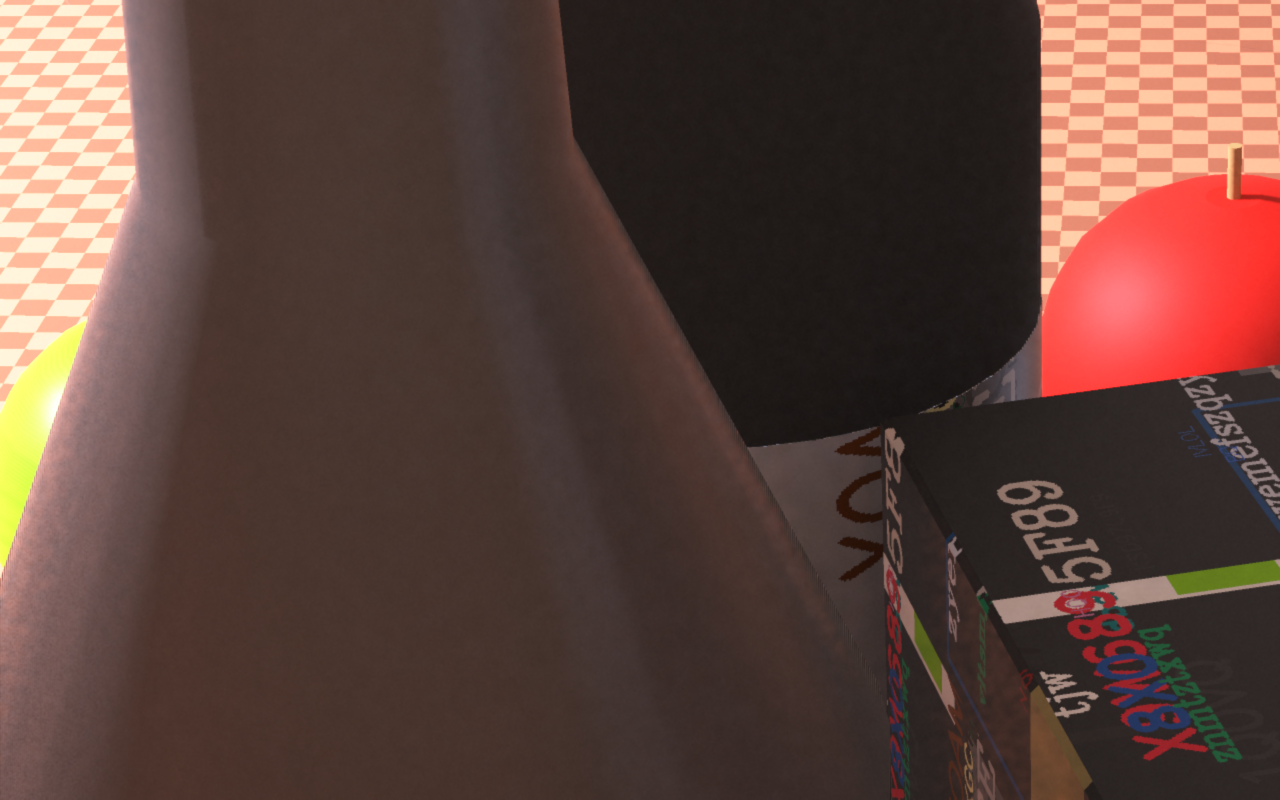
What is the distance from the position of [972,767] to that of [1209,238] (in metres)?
0.299

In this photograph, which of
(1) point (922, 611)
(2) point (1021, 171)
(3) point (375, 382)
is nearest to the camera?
(3) point (375, 382)

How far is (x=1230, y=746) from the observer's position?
1.086 feet

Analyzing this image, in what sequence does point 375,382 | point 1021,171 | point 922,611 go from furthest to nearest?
point 1021,171 → point 922,611 → point 375,382

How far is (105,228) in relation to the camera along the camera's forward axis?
83.9 centimetres

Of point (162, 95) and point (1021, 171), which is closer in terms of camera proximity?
point (162, 95)

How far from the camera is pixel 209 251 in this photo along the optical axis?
255mm

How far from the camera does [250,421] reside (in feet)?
0.835

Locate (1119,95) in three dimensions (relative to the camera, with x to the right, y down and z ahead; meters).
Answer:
(0.115, -0.073, 0.878)

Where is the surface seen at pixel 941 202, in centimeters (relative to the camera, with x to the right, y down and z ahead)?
(3.3, -2.2, 40.5)

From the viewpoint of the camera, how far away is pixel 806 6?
0.393 m

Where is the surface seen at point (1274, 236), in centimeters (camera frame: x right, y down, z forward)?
(11.4, -2.9, 65.4)

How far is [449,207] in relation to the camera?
25.3 centimetres

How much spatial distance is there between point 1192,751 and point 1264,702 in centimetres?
1.1

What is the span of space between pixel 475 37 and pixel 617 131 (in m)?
0.144

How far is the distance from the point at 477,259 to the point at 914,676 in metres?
0.149

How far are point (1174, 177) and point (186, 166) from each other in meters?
0.601

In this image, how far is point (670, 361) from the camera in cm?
26.9

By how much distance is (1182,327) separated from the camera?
64.8cm

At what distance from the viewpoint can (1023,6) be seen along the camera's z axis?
16.38 inches

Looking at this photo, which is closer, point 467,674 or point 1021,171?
point 467,674

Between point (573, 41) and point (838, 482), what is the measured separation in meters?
0.059
